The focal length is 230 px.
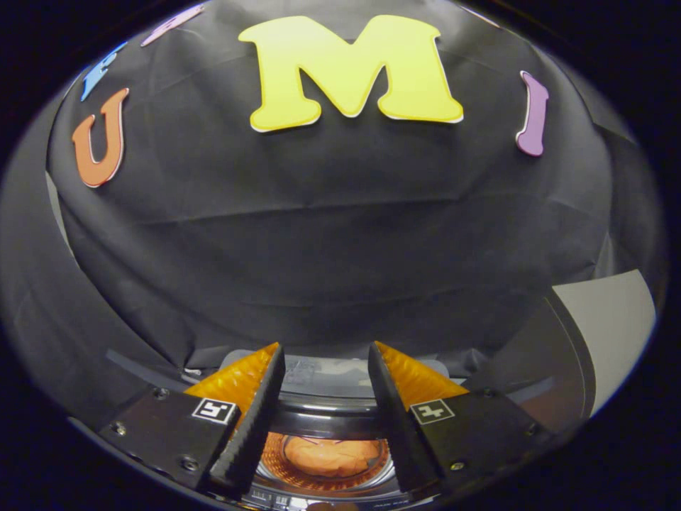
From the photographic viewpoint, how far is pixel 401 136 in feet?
1.070

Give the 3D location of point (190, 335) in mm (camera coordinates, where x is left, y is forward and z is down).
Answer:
(616, 737, 379)

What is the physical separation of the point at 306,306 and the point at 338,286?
12.3cm

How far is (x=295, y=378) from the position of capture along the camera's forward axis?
27.0 centimetres

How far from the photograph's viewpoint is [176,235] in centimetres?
44.2

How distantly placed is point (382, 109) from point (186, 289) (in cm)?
71.4

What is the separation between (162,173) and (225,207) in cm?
18.1

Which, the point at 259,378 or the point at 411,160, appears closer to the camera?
the point at 259,378

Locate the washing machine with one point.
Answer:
(325, 419)

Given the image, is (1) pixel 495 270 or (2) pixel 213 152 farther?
(1) pixel 495 270

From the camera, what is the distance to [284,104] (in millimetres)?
282

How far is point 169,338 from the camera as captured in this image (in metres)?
0.693

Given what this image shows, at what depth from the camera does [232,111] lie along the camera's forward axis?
28.0 cm

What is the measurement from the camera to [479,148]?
329 millimetres

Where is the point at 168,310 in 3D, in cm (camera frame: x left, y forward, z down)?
(63.5, 64.4, 23.4)

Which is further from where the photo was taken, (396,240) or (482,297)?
(482,297)

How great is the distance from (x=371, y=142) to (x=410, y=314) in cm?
53.1

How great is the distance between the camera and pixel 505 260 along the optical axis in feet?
1.667
